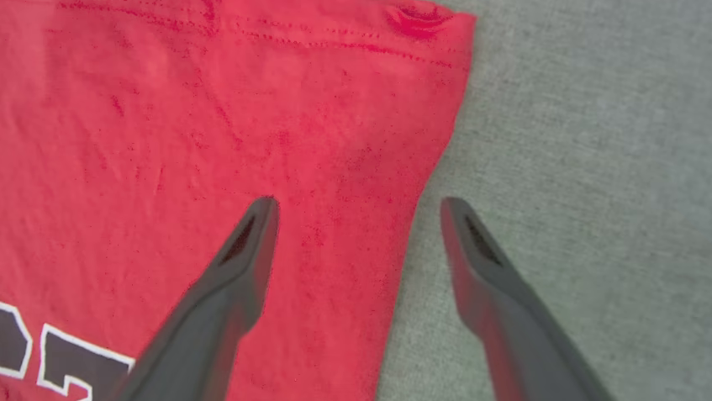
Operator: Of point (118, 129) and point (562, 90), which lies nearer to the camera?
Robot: point (562, 90)
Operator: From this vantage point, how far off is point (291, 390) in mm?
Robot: 147 mm
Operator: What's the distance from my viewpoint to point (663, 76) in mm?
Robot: 124 mm
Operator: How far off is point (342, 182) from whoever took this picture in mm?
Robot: 138 mm
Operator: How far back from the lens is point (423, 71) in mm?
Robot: 130 mm
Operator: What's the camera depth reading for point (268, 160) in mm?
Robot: 142 mm
